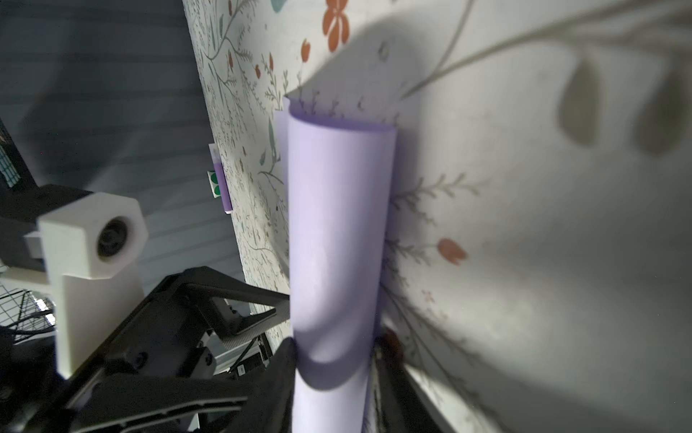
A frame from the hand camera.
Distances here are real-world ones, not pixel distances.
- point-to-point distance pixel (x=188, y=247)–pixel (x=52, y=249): 59.6 centimeters
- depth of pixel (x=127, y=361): 11.9 centimeters
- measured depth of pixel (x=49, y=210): 10.0 centimeters
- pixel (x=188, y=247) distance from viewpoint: 62.8 centimeters
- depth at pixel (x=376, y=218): 6.6 centimeters
